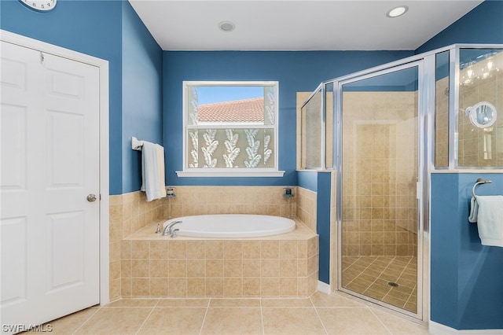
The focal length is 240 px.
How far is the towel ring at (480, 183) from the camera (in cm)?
156.2
